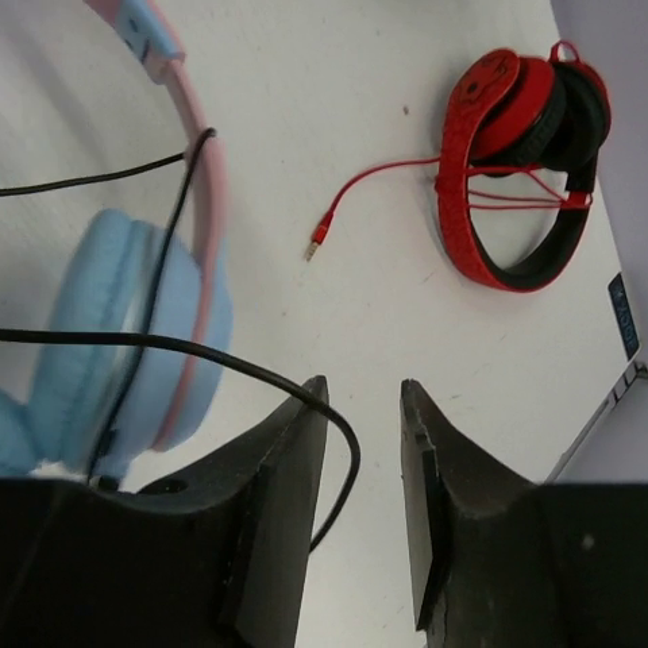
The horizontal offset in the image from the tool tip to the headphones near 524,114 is 0.101 m right.
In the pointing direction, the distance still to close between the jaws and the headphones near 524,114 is 0.265 m.
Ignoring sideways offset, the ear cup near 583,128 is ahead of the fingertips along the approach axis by 0.302 m.
